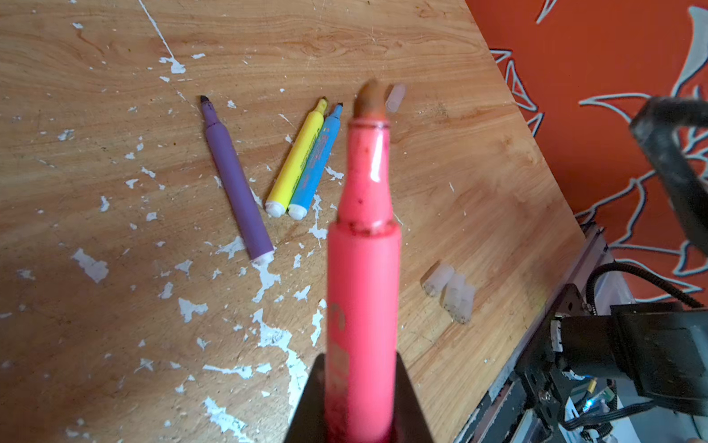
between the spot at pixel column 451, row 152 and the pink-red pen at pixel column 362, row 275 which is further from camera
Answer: spot at pixel column 451, row 152
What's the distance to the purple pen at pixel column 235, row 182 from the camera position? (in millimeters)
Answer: 207
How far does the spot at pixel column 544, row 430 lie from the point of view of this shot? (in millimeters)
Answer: 337
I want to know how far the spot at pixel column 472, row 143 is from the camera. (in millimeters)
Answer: 416
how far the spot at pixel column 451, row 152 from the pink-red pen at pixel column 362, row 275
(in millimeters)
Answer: 360
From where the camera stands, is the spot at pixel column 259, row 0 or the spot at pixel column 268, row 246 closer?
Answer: spot at pixel column 268, row 246
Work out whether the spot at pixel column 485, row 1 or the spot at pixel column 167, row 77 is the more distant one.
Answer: spot at pixel column 485, row 1
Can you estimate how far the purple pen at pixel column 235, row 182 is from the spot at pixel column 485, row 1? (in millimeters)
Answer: 662
